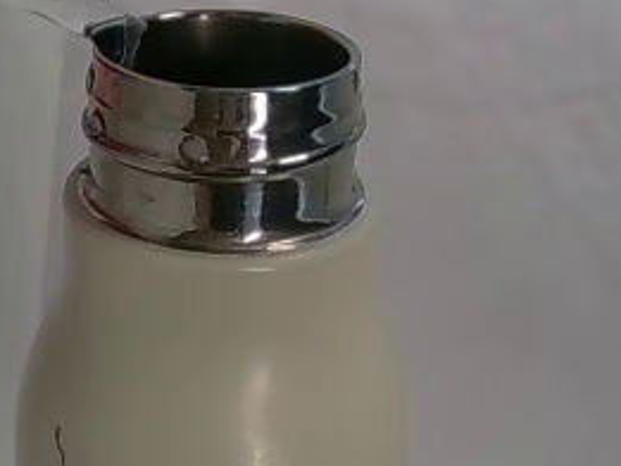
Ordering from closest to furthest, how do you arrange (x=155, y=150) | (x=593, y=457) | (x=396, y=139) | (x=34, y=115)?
1. (x=155, y=150)
2. (x=34, y=115)
3. (x=593, y=457)
4. (x=396, y=139)

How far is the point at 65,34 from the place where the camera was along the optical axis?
1.516 ft

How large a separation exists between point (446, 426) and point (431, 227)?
10.2 centimetres

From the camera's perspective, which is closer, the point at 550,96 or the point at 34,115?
the point at 34,115

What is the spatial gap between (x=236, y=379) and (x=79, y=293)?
0.027 m

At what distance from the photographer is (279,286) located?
13.4 centimetres

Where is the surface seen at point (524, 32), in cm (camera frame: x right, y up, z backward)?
(11.3, 10.8, -52.3)

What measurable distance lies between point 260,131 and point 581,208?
1.331ft

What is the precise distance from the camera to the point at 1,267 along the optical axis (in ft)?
1.259

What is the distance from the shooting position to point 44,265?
1.430ft

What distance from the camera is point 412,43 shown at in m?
0.523

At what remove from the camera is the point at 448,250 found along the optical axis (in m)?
0.502

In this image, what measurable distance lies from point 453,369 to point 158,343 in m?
0.370

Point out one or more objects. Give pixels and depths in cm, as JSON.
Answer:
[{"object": "thermos", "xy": [210, 391], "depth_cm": 13.6}]

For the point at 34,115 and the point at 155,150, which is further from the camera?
the point at 34,115

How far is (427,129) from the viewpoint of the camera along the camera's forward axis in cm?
51.4

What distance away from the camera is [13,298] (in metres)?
0.397

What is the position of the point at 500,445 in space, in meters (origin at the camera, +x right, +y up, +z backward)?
(0.092, -0.105, -0.483)
